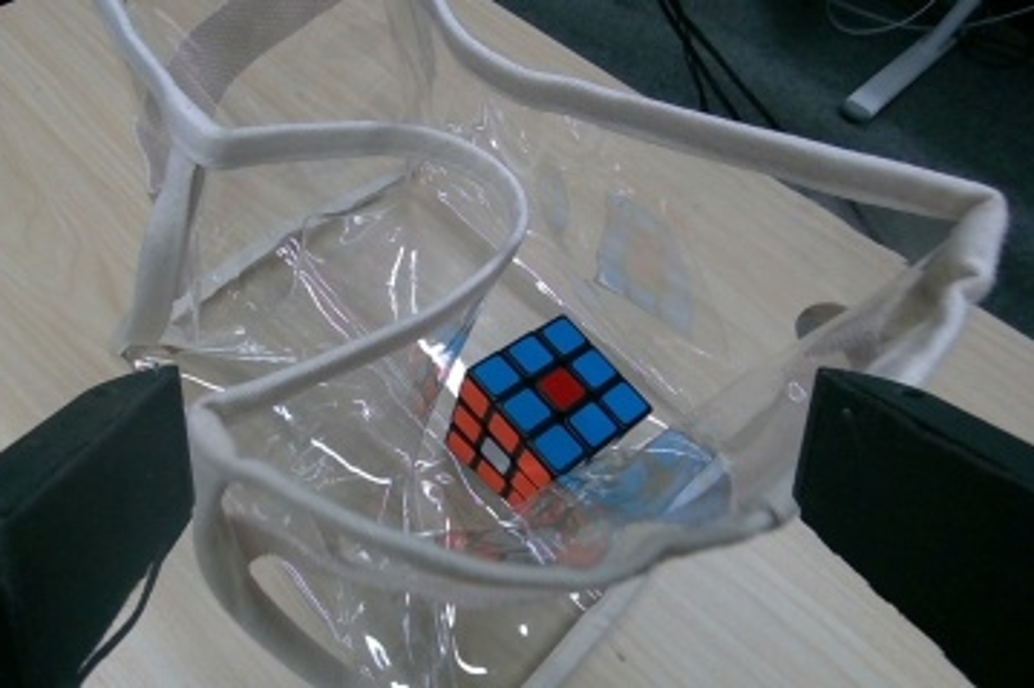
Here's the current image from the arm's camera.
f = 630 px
From what you can see, is the multicoloured puzzle cube at pixel column 548, row 404 too wide to fit between fingers opened to 7 centimetres?
No
In the image, to move the bag at pixel column 410, row 202 to the multicoloured puzzle cube at pixel column 548, row 404, is the direction down or up?
Down
